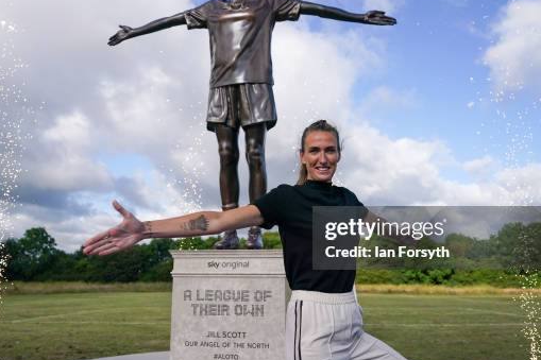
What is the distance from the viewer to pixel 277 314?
6.12 meters

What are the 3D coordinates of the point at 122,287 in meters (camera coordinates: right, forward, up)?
(-9.68, 34.26, -7.02)

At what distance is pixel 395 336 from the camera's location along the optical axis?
1622 centimetres

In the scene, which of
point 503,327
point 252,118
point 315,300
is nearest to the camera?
point 315,300

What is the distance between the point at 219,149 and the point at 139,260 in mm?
30129

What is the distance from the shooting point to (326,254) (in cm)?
292

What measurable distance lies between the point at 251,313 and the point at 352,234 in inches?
133

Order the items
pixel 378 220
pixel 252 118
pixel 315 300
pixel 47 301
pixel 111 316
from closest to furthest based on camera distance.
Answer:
pixel 315 300, pixel 378 220, pixel 252 118, pixel 111 316, pixel 47 301

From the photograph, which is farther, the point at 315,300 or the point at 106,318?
the point at 106,318

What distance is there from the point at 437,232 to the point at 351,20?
13.3 ft

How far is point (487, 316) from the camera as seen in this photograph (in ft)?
69.7

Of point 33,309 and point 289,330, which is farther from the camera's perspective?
point 33,309

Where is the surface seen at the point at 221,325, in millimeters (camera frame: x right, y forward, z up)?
(-578, 6214, -1714)

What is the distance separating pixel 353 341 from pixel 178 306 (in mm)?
3888

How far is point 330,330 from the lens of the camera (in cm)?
276

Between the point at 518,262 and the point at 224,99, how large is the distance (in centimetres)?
465

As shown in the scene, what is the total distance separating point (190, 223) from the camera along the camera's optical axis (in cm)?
290

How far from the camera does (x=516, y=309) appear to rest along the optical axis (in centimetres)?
2484

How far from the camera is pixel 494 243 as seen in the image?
5057mm

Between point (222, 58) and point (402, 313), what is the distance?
17.8 meters

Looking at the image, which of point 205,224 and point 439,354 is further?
point 439,354

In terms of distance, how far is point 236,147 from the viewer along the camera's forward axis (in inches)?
277

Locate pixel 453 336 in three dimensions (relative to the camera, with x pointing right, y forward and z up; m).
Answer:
(5.45, 15.98, -4.66)
